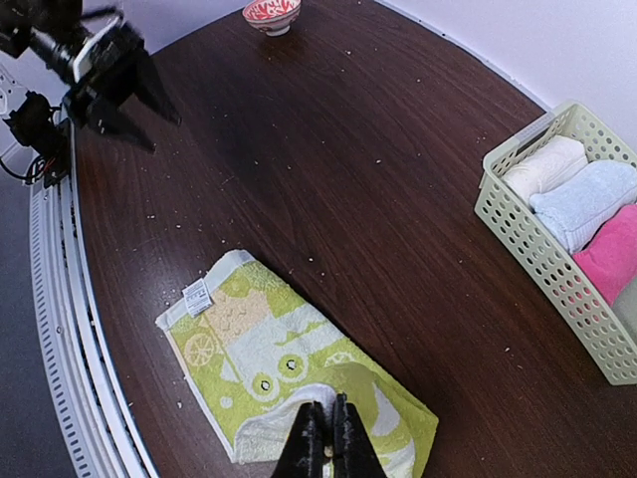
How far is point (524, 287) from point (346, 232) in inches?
8.18

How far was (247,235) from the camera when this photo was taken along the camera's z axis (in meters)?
0.388

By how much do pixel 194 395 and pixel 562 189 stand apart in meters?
0.445

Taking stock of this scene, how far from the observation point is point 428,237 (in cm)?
35.9

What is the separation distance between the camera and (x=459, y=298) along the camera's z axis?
325mm

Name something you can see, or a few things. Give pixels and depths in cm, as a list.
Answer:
- pale green basket (542, 260): 28.3 cm
- towel (265, 344): 32.1 cm

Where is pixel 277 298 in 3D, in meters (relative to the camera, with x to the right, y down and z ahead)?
(-0.046, 0.060, 0.328)

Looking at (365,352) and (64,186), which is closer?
(365,352)

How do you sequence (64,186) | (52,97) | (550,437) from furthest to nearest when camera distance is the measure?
(52,97), (64,186), (550,437)

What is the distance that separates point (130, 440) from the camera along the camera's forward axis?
295 millimetres

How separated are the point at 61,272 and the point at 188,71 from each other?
0.433 metres

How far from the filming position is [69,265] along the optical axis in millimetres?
406

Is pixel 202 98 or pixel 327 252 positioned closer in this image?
pixel 327 252

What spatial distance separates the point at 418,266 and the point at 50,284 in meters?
0.520

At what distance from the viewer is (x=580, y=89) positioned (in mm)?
370

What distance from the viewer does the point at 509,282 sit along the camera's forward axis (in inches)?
12.75

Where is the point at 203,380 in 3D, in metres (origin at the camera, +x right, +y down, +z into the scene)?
(-0.125, 0.150, 0.316)

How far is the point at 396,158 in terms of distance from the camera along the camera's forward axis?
411 millimetres
